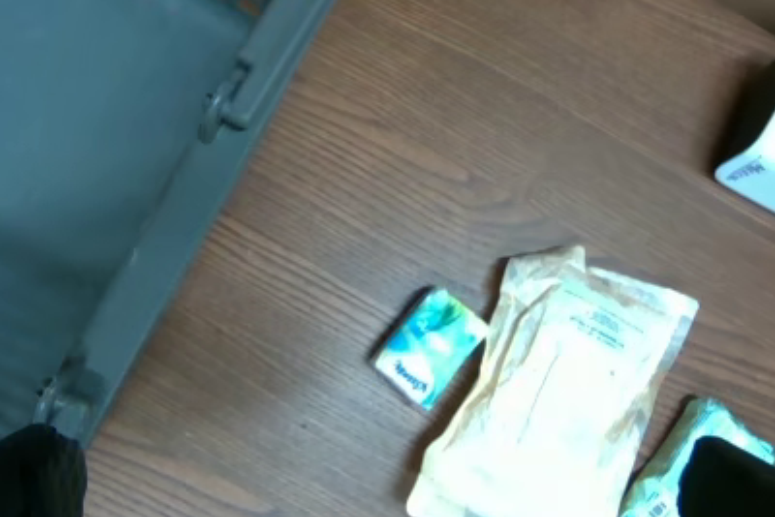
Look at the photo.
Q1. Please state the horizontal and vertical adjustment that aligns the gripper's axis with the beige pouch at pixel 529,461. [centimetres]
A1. 10.8 right; 25.7 down

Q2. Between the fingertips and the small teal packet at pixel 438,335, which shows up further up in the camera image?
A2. the small teal packet at pixel 438,335

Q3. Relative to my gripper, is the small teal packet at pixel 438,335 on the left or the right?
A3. right

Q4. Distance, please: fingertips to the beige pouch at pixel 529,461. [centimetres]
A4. 37.7

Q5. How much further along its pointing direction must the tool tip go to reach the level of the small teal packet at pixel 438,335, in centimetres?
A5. 29.5

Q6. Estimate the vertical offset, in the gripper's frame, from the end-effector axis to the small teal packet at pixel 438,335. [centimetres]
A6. 18.0 down

